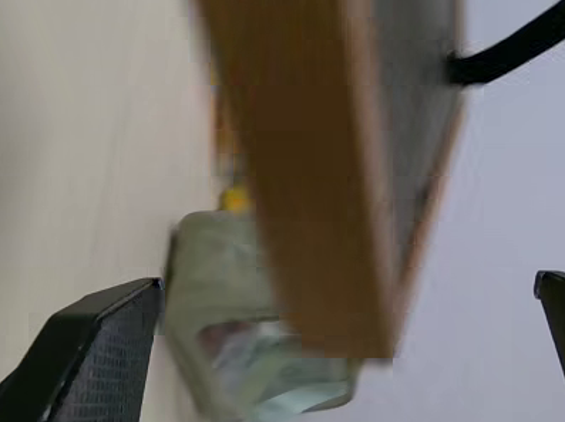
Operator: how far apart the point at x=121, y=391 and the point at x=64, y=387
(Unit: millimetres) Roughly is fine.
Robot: Around 18 mm
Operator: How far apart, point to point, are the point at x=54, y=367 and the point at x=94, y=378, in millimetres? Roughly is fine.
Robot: Around 5 mm
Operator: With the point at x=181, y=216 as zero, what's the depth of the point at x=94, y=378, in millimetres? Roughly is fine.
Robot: Around -408 mm
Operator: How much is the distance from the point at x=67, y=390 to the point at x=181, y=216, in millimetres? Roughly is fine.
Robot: Around 420 mm
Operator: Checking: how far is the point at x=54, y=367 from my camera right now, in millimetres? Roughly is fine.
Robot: Around 66 mm
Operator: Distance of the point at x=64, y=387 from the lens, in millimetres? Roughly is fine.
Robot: Around 62 mm
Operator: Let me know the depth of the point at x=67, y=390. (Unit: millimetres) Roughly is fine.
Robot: Around 62 mm
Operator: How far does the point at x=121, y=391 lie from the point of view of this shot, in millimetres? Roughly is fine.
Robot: Around 79 mm
